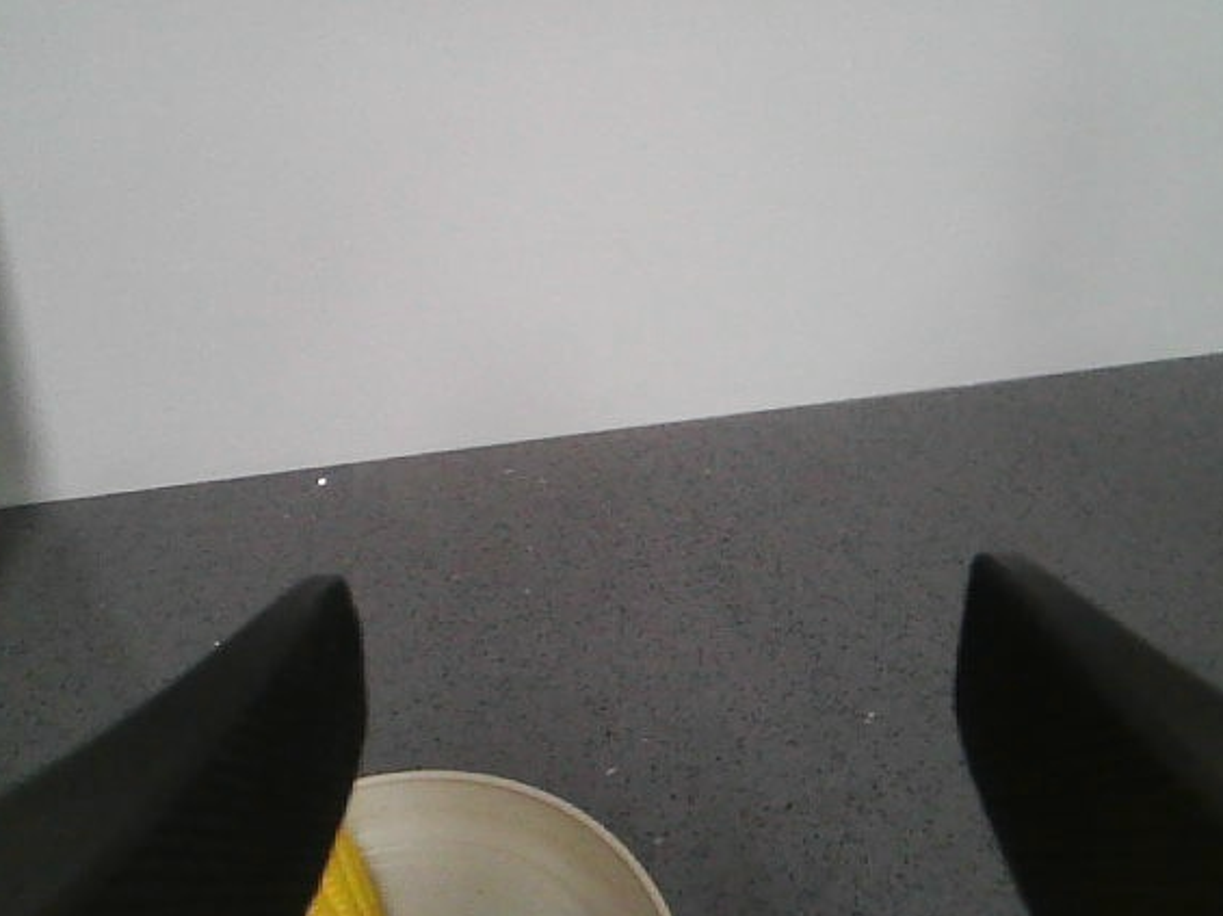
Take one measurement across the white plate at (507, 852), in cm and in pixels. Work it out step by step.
Actual span ~ 9.3 cm
Opposite edges: (364, 852), (628, 852)
Span in pixels = 628 - 364 = 264 px
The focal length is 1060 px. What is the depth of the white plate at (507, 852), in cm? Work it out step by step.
Distance = focal length * actual span / span in pixels = 1060 * 9.3 / 264 = 37.3 cm
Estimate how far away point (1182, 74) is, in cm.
62.7
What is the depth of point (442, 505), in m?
0.585
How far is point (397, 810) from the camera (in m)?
0.379
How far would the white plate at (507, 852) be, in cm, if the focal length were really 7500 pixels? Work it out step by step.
Distance = focal length * actual span / span in pixels = 7500 * 9.3 / 264 = 264.2 cm
